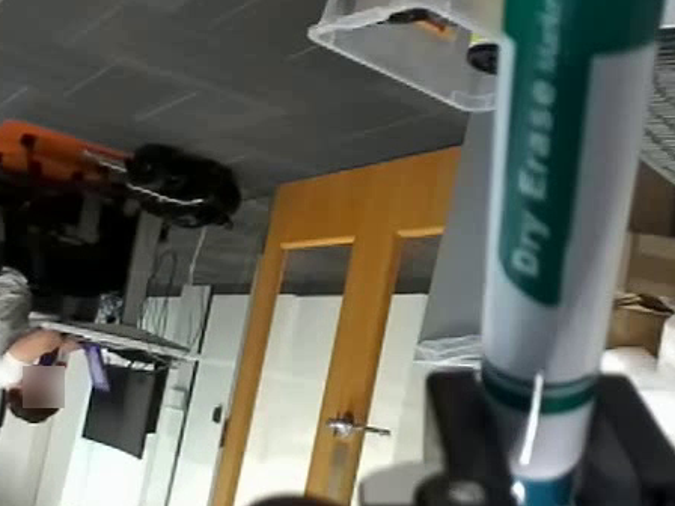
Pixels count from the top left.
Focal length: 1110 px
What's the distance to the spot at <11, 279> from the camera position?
531.6 cm
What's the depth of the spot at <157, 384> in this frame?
593.0 cm
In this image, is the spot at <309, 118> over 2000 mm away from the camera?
yes
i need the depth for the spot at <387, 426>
406.4 cm
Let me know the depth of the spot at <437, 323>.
290.9 cm
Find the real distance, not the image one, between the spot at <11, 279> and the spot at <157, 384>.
103.8 cm
